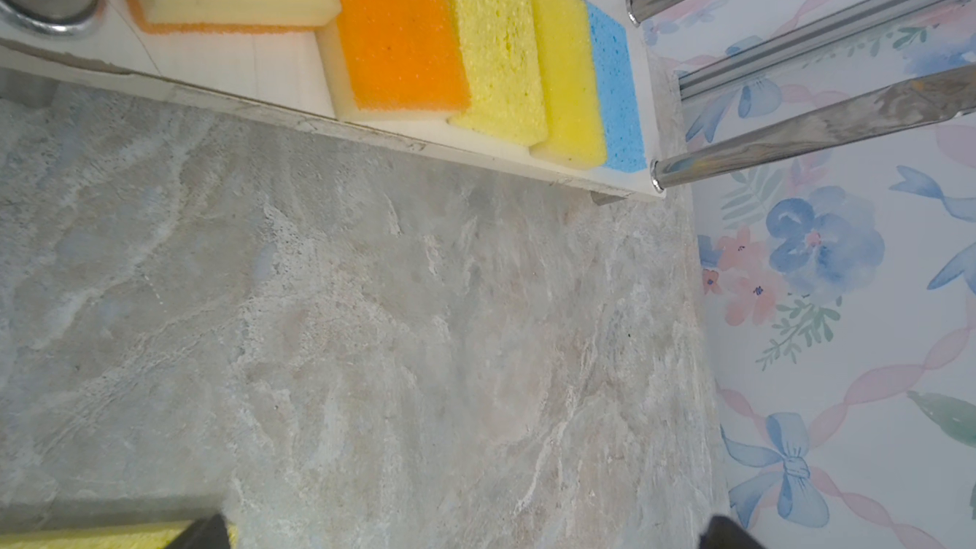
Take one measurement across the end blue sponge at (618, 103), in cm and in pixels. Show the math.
Actual span: about 12.5 cm
Opposite edges: (608, 15), (627, 171)
Span in the image = sqrt((627 - 608)^2 + (171 - 15)^2) = 157 px
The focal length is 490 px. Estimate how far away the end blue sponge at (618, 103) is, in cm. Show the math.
Distance = focal length * actual span / span in the image = 490 * 12.5 / 157 = 39.0 cm
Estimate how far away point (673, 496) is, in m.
0.56
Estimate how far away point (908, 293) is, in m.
0.64
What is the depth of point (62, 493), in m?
0.18
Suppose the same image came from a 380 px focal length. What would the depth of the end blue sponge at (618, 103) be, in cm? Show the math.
Distance = focal length * actual span / span in the image = 380 * 12.5 / 157 = 30.3 cm
